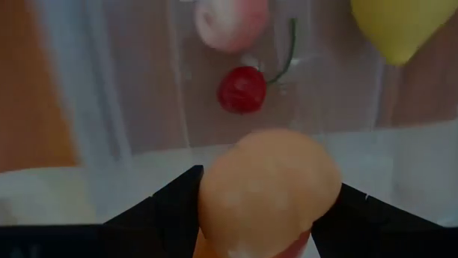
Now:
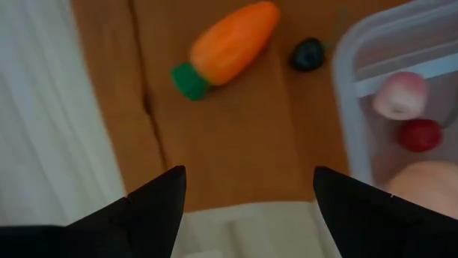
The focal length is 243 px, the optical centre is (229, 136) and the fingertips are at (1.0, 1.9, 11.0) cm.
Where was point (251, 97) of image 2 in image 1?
out of view
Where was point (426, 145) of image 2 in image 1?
[251, 103]
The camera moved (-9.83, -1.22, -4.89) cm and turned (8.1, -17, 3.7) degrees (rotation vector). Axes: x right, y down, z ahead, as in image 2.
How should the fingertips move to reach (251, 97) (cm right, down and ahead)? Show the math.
Match in image 1: out of view, so can't triangulate
Estimated depth ≈ 20.0 cm
Right of the camera = (x − centre x) × depth ÷ focal length = (251 − 229) × 20.0 ÷ 243 = 1.8 cm
Down from the camera = (y − centre y) × depth ÷ focal length = (97 − 136) × 20.0 ÷ 243 = -3.2 cm
From the fingertips = (right, down, depth) − fingertips = (1.8, -3.2, 20.0) − (1.0, 1.9, 11.0) = (0.8, -5.1, 9.0) cm
Is that point where the fingertips would close? no
